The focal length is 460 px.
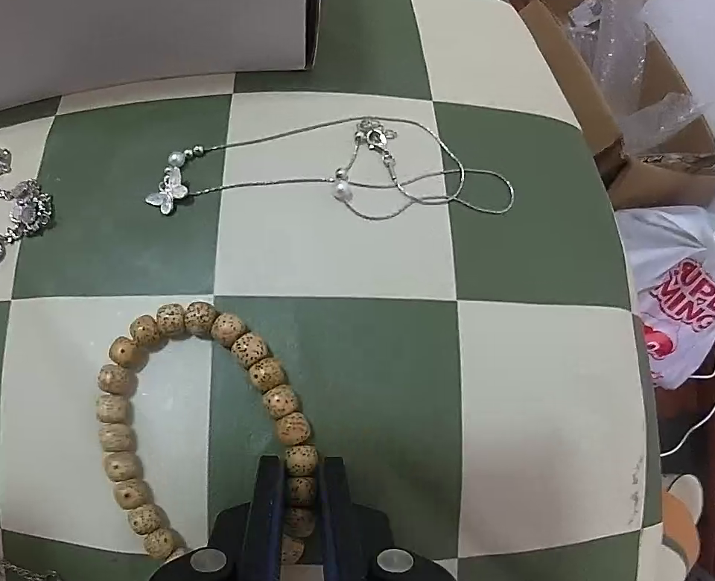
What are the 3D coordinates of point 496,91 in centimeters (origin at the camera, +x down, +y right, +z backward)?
(-8.2, 5.8, -17.0)

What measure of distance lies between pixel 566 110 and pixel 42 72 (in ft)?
0.696

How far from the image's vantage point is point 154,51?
139 millimetres

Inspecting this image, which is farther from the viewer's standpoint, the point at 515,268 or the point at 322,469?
the point at 515,268

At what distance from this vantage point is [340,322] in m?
0.134

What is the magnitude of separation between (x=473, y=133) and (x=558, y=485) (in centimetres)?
12.4

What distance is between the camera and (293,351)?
130 mm

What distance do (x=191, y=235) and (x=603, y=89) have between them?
29.43 inches

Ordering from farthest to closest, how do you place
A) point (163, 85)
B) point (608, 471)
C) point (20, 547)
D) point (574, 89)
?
point (574, 89) → point (163, 85) → point (608, 471) → point (20, 547)

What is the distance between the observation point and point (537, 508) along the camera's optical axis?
0.124 meters

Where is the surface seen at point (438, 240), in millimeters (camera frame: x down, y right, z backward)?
(-16, 26, -146)

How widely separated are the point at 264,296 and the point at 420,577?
9.0 centimetres

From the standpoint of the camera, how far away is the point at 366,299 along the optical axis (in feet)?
0.449

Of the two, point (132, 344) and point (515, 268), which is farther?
point (515, 268)

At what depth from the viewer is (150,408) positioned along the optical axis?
0.120 metres

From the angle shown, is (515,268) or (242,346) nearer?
(242,346)

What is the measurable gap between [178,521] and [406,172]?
0.131 metres

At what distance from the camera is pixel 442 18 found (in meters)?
0.181

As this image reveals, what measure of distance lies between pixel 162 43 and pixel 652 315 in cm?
56.8

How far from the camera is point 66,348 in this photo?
4.78 inches

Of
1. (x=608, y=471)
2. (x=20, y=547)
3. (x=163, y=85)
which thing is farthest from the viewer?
(x=163, y=85)

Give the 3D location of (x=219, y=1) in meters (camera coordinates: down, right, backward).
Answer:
(-0.095, -0.040, -0.123)

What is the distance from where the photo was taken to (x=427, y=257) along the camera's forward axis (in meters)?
0.143
